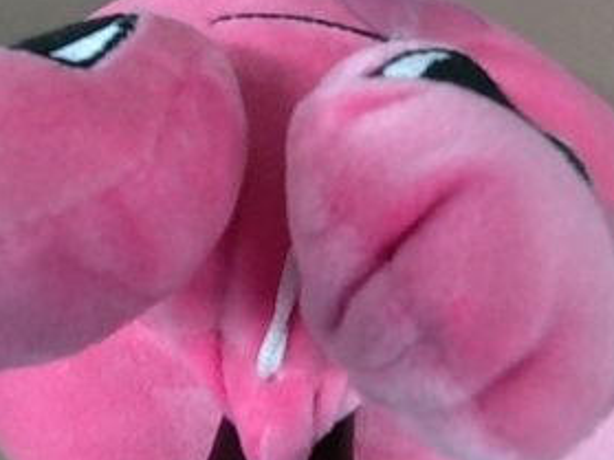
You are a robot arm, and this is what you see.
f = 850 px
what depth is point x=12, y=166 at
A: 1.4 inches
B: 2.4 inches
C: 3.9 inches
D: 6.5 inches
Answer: C
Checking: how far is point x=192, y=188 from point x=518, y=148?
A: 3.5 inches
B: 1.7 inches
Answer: B
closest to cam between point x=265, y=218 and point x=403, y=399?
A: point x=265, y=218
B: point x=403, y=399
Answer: B
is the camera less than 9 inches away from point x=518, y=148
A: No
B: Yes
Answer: B
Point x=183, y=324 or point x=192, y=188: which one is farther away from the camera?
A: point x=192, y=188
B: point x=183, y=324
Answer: B
